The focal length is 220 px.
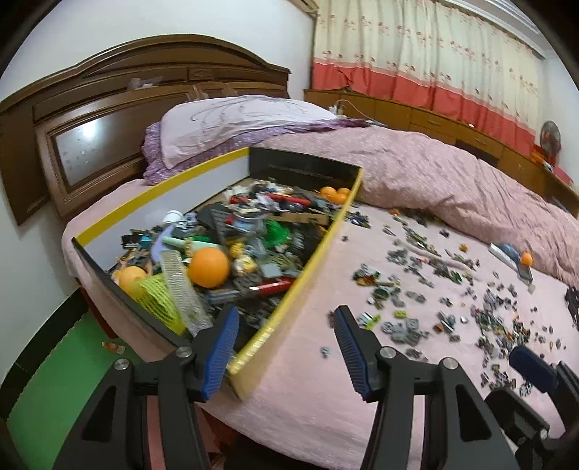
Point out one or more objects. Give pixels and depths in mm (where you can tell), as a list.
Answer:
- orange ball [210, 266]: 192 mm
- wooden headboard [108, 119]
- purple pillow [235, 122]: 581 mm
- long yellow-rimmed box [318, 249]: 223 mm
- rumpled pink quilt [452, 169]: 488 mm

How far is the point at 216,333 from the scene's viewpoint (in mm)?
89

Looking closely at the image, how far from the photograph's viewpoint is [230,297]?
186 mm

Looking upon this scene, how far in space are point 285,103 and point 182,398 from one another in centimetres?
82.8

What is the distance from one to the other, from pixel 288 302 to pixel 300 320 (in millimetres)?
98

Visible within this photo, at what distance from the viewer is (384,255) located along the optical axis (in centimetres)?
35.7

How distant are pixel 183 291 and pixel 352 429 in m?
0.202

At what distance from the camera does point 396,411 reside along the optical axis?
46 mm

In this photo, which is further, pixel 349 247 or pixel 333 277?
pixel 349 247

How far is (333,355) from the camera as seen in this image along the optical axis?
8.53 inches

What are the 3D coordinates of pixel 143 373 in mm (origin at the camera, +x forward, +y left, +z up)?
(63, 54, -47)

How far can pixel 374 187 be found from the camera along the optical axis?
1.585ft

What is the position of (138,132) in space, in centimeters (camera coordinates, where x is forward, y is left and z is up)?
(59.7, 53.7, 42.8)

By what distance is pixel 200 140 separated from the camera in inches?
22.73

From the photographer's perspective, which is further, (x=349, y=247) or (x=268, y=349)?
(x=349, y=247)

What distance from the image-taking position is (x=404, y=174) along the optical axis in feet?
1.544

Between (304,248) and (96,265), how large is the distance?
24.3 cm

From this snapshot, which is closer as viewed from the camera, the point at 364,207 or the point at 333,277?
the point at 333,277
